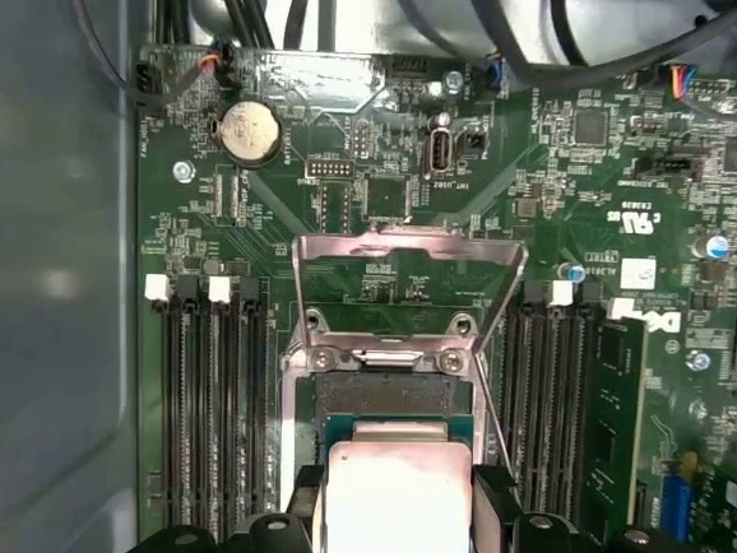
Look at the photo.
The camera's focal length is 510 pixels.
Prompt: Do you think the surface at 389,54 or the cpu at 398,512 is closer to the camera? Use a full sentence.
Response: Weighing the surface at 389,54 against the cpu at 398,512 for camera distance, the nearer is the cpu at 398,512.

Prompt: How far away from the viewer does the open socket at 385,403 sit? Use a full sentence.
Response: The distance between the lens and the open socket at 385,403 is 184 mm.

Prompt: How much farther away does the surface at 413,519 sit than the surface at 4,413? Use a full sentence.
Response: From the camera, the surface at 413,519 is more distant than the surface at 4,413 by 34 mm.

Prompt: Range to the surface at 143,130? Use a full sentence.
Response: The z-distance from the camera to the surface at 143,130 is 181 mm.

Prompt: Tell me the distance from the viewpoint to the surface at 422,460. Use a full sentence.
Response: The surface at 422,460 has a depth from the camera of 150 mm.

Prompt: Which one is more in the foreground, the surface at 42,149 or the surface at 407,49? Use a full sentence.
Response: Measured from the camera, the closer of the surface at 42,149 and the surface at 407,49 is the surface at 42,149.

